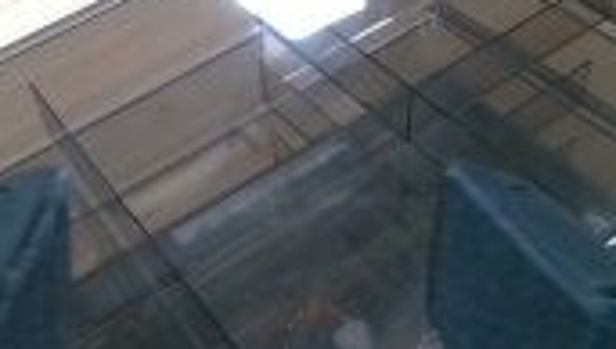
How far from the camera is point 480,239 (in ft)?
0.298

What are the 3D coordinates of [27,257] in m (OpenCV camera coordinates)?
(-0.029, 0.009, 0.077)

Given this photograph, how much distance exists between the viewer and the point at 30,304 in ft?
0.252

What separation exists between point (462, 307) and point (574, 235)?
16 millimetres

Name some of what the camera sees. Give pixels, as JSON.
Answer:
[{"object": "smoky clear plastic organiser box", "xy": [344, 88]}]

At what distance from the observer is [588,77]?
9.24 inches

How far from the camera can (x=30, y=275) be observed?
7.7 cm

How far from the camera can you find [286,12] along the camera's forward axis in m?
0.234

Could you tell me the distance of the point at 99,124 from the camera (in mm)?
212

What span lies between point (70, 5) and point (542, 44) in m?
0.221

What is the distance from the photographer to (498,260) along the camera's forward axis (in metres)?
0.087

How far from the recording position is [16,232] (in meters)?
0.081

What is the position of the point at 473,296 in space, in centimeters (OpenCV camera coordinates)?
(1.8, 1.4, 9.3)
